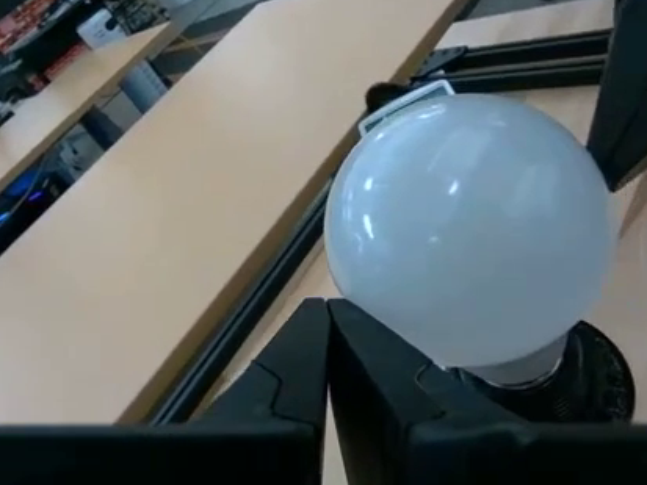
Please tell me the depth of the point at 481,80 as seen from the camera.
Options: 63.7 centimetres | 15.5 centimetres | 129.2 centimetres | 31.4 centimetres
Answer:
63.7 centimetres
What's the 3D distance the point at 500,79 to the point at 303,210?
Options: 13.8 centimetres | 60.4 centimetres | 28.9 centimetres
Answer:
28.9 centimetres
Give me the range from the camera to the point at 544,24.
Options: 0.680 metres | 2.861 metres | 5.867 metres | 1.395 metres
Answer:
0.680 metres
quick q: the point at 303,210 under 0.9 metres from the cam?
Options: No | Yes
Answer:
Yes
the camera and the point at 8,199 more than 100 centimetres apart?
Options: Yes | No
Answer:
Yes
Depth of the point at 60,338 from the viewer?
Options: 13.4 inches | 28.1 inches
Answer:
28.1 inches
